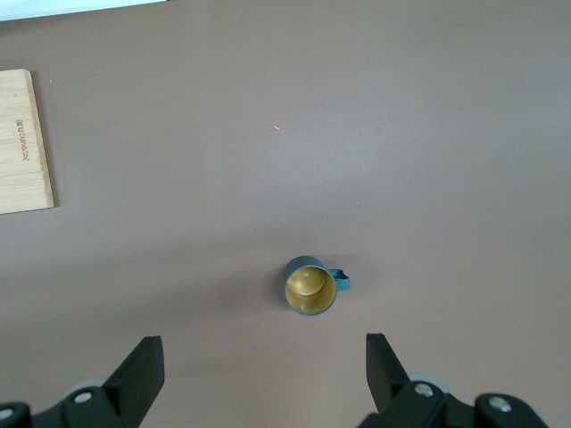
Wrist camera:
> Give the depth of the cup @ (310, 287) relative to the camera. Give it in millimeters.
around 629 mm
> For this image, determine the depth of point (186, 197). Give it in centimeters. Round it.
around 61 cm
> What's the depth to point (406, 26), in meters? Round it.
around 0.60 m
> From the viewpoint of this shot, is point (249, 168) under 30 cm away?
no
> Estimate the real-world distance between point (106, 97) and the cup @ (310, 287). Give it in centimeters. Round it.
around 49 cm
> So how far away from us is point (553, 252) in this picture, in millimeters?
around 632 mm
